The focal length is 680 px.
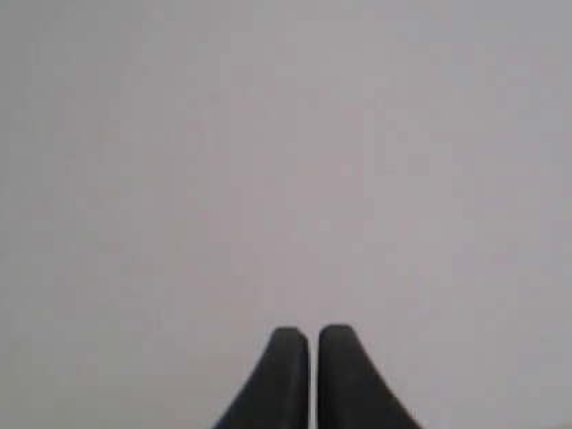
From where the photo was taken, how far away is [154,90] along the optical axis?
67.6 cm

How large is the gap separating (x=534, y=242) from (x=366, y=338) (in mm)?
201

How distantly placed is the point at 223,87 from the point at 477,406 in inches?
17.11

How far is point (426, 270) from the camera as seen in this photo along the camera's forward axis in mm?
709

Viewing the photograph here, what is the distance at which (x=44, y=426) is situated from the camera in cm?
76.9

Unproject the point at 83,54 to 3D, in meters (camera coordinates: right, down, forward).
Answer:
(-0.197, -0.156, 0.671)

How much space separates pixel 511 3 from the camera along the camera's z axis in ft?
2.128

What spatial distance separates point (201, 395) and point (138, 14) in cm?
40.1

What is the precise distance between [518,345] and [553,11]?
345 millimetres

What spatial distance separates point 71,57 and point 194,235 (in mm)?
212

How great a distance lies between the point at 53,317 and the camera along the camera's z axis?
0.737 m

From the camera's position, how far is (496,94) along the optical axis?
667 millimetres

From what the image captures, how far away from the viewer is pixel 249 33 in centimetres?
66.1

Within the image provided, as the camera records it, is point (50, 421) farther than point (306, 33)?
Yes

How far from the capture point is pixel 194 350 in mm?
739

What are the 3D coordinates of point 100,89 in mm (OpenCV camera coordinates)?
(-182, -123, 678)

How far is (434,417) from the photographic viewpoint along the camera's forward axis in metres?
0.747

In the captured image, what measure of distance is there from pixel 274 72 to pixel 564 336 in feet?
1.355

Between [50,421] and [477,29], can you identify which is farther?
[50,421]

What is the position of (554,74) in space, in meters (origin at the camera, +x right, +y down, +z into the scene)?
(0.266, -0.139, 0.661)
